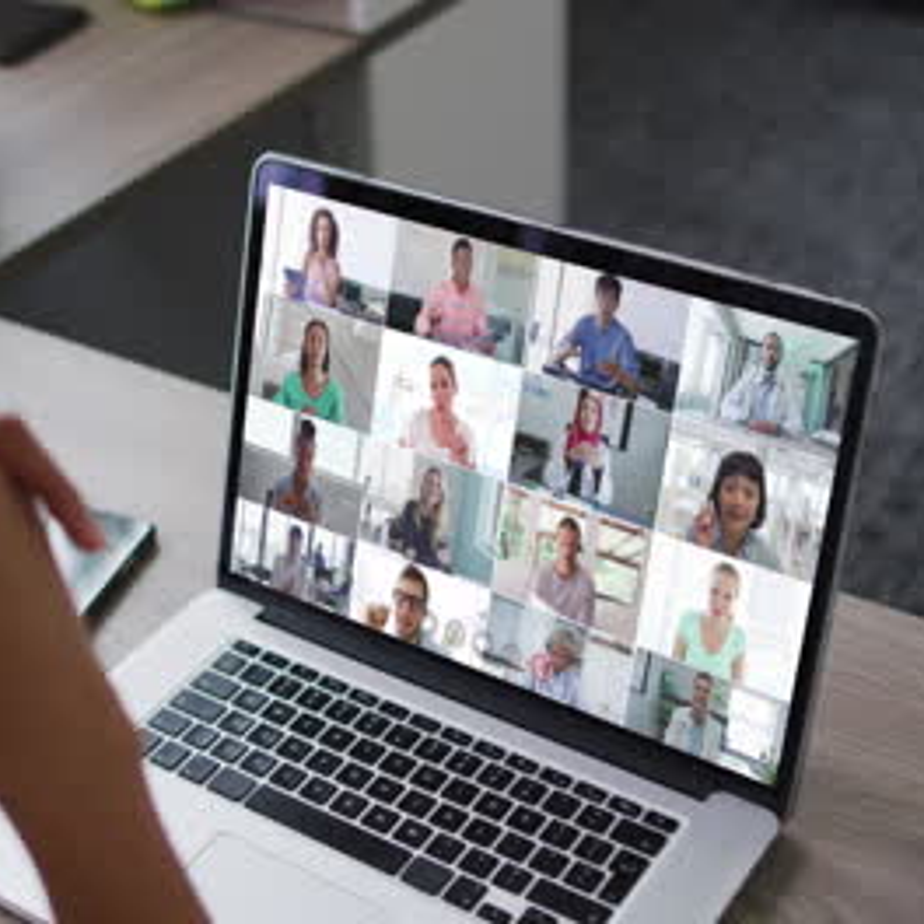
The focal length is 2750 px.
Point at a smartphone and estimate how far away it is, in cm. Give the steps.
Position in the image: (99, 565)
Edges: (71, 593), (138, 519)
Size in the image = √((138 − 71)² + (593 − 519)²) = 100 px
Actual size ≈ 5.5 cm
Depth = focal length × actual size / size in the image = 2750 × 5.5 / 100 = 151.2 cm
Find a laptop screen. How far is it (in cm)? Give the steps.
Position in the image: (537, 467)
Edges: (250, 320), (810, 607)
Size in the image = √((810 − 250)² + (607 − 320)²) = 629 px
Actual size ≈ 31.1 cm
Depth = focal length × actual size / size in the image = 2750 × 31.1 / 629 = 136.0 cm
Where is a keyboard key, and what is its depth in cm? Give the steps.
Position in the image: (327, 831)
Edges: (253, 796), (404, 866)
Size in the image = √((404 − 253)² + (866 − 796)²) = 166 px
Actual size ≈ 8.1 cm
Depth = focal length × actual size / size in the image = 2750 × 8.1 / 166 = 134.2 cm
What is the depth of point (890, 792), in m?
1.372
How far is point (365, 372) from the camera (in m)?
1.405
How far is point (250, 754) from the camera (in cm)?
138.2
